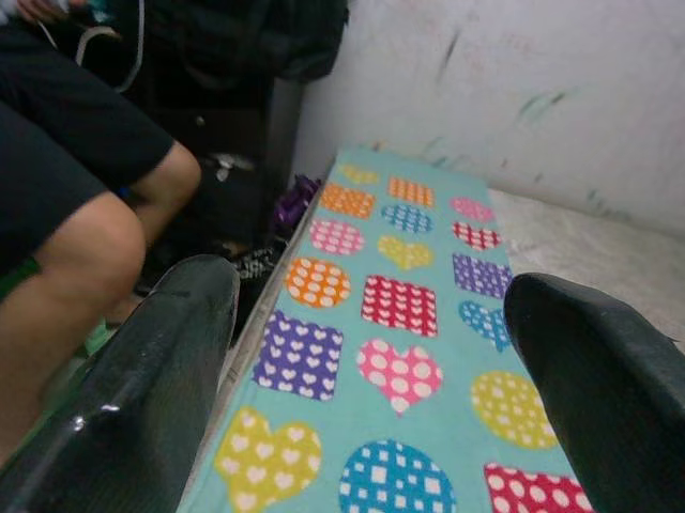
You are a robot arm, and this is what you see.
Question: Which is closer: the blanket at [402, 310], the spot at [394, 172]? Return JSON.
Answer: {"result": "blanket at [402, 310]"}

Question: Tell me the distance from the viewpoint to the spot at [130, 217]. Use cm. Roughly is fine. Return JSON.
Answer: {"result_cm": 62}

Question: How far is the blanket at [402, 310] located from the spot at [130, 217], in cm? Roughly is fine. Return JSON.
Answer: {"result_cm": 46}

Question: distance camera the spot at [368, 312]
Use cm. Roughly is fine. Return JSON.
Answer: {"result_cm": 74}

